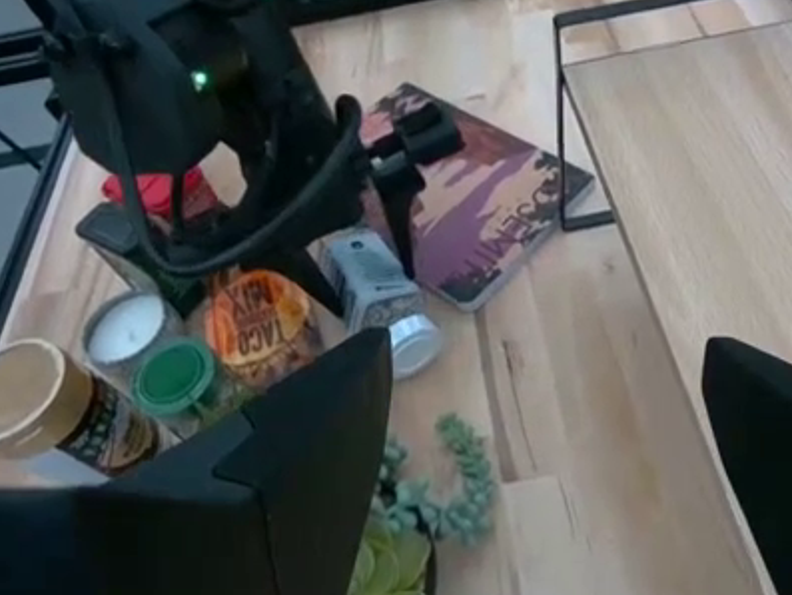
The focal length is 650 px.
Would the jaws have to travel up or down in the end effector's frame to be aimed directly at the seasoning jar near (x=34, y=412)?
down
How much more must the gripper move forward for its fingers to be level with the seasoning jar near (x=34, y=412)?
approx. 17.5 centimeters
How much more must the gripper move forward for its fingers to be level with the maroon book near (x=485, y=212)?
approx. 38.3 centimeters
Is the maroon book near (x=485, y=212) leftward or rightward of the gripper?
left
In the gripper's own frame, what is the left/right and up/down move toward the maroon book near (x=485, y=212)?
left by 1.6 centimeters, down by 9.5 centimeters
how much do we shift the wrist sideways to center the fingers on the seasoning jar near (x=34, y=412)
left by 24.0 centimeters
